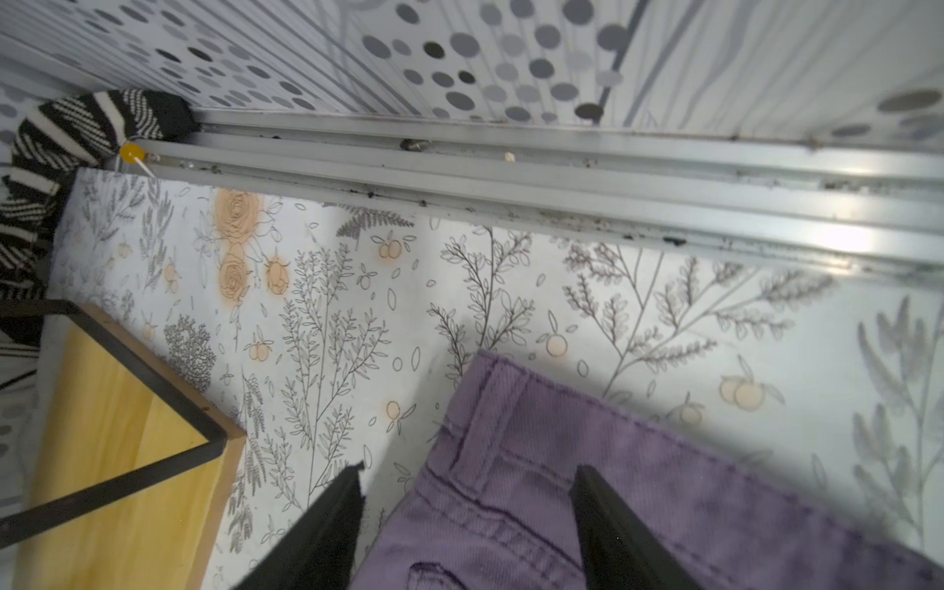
What is the cloth located at x=473, y=549's position relative to the fingertips, in the tool frame? Give it in cm. No need to be exact. Just the number. Use signs: + is left and up and forward. Answer: [0, -6, 1]
